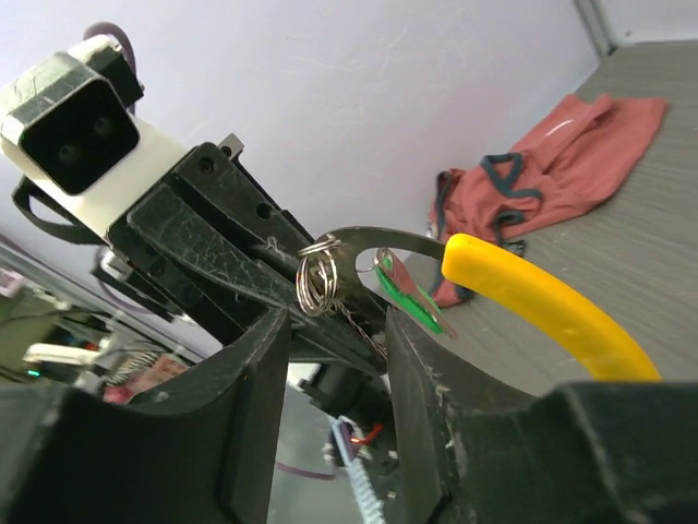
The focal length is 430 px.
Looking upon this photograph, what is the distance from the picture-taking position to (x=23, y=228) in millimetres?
705

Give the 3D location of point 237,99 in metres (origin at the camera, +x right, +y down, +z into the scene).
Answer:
(-0.176, -0.277, 0.709)

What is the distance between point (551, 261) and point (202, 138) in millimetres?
584

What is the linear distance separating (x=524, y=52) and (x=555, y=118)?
0.480 feet

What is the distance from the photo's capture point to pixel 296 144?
763 millimetres

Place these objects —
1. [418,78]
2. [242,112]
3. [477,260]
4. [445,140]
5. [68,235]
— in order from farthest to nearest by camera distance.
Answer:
[445,140] > [418,78] > [242,112] > [68,235] > [477,260]

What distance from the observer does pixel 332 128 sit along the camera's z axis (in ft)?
2.517

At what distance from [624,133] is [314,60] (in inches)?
19.57

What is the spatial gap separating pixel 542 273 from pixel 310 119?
701 mm

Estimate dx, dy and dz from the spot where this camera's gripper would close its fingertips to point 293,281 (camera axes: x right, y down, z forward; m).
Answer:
(-0.018, -0.012, 0.028)

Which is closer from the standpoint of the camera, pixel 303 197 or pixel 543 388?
pixel 543 388

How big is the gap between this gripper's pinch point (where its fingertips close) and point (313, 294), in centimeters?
1.7

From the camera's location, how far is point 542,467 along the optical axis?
1.62 inches

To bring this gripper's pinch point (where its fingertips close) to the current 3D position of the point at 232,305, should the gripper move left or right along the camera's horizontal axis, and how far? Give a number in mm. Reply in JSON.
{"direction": "left", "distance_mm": 50}

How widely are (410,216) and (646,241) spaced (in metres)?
0.432

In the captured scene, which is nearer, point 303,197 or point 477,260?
point 477,260

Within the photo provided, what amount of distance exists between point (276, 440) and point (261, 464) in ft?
0.069

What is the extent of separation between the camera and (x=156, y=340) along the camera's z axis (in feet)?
2.694

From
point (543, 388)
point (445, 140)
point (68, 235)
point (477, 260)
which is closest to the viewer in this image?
point (477, 260)

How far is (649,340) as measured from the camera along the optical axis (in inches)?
17.87

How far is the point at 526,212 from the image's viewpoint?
0.670 metres

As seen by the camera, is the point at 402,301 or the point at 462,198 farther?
the point at 462,198

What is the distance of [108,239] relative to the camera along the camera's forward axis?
0.181 meters

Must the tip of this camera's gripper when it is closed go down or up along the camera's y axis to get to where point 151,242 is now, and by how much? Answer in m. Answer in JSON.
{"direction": "up", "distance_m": 0.028}

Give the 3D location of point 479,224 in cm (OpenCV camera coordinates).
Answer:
(21.9, -6.8, 68.7)

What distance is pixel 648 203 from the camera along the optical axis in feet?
1.812

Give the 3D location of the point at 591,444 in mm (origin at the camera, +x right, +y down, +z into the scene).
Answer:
(19, 14, 33)
